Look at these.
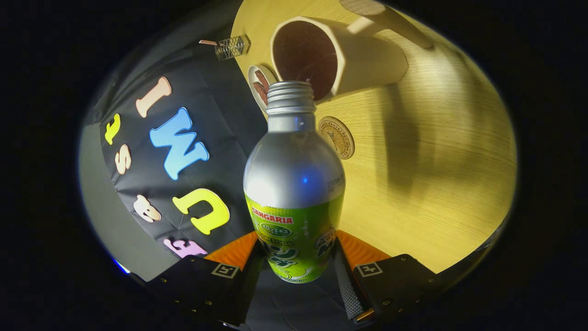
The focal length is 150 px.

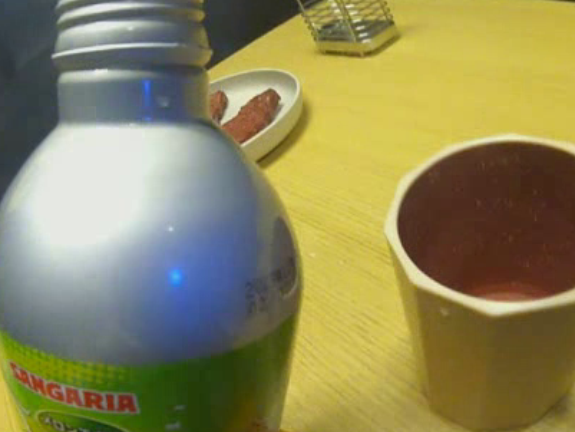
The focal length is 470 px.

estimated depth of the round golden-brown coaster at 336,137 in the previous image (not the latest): 27 centimeters
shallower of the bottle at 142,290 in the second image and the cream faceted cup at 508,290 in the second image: The bottle
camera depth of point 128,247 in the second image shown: 7 centimeters
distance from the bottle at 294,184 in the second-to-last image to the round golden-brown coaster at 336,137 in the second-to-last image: 23 centimeters
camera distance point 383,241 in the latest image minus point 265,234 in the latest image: 20 centimeters
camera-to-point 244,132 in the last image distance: 43 centimeters
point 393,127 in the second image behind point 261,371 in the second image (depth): 30 centimeters
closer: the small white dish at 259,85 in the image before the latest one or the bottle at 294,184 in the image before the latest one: The bottle
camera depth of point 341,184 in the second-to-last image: 9 centimeters
